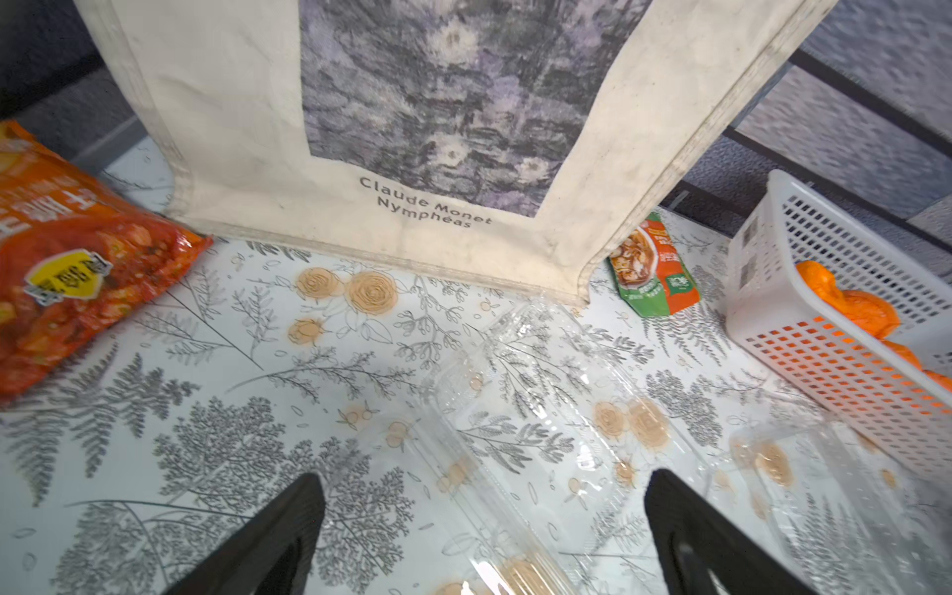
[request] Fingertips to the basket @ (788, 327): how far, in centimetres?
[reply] 39.0cm
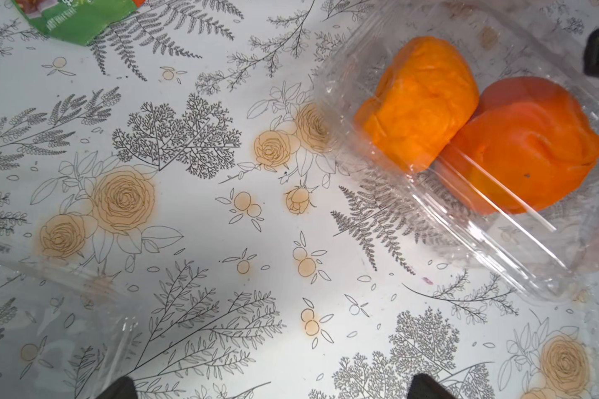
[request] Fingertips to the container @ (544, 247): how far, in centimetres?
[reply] 24.6cm
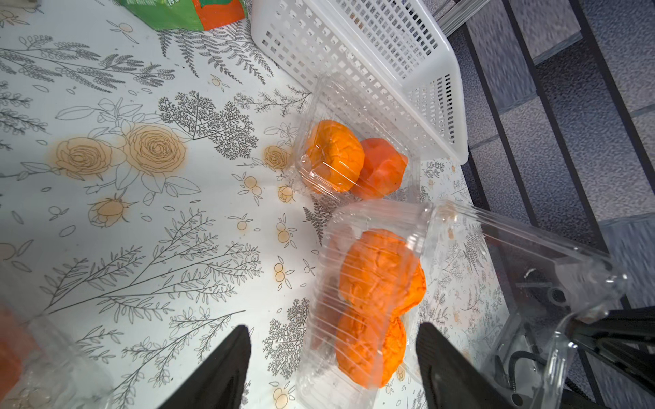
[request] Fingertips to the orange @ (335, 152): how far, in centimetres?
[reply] 16.7cm
